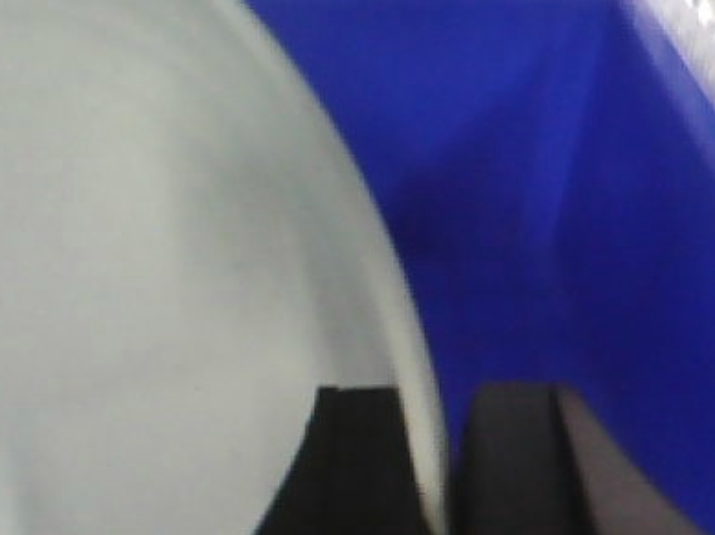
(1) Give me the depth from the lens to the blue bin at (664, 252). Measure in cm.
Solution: 36.4 cm.
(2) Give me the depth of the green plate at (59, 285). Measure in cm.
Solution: 17.2 cm.
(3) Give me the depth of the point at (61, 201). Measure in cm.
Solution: 17.1 cm.
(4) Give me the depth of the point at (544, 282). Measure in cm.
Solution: 49.7 cm.
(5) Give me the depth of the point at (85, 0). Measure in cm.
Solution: 15.6 cm.
